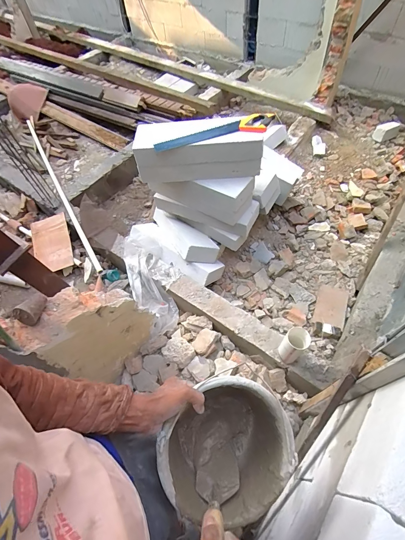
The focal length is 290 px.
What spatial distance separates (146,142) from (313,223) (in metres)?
1.30

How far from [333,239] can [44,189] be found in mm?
2194

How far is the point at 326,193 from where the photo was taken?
2240 mm

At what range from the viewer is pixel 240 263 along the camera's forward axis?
1916 mm

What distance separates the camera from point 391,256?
168.6 cm

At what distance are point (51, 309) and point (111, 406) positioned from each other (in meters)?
0.64

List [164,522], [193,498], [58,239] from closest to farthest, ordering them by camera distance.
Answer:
[164,522] < [193,498] < [58,239]

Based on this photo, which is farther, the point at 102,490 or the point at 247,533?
the point at 247,533

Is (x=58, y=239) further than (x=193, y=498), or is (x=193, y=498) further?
(x=58, y=239)

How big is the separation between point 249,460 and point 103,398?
0.35 meters

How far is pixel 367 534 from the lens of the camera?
393 mm

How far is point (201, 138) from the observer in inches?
52.54

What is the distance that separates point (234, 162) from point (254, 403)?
114.7 centimetres

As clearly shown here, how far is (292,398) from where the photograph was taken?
4.652 ft

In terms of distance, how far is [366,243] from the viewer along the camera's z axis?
1997mm

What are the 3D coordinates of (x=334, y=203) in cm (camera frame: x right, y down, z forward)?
(100.9, -50.5, 219.5)

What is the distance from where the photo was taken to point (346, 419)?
2.526ft

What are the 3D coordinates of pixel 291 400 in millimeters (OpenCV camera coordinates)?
(438, 644, 1418)

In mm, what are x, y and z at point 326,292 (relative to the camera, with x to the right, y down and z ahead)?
(745, 135, 1730)

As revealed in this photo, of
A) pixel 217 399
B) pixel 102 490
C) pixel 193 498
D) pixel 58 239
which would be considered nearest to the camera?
pixel 102 490

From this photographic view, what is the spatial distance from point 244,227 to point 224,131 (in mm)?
512

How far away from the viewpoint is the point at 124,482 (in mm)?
393

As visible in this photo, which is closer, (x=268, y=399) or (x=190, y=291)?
(x=268, y=399)
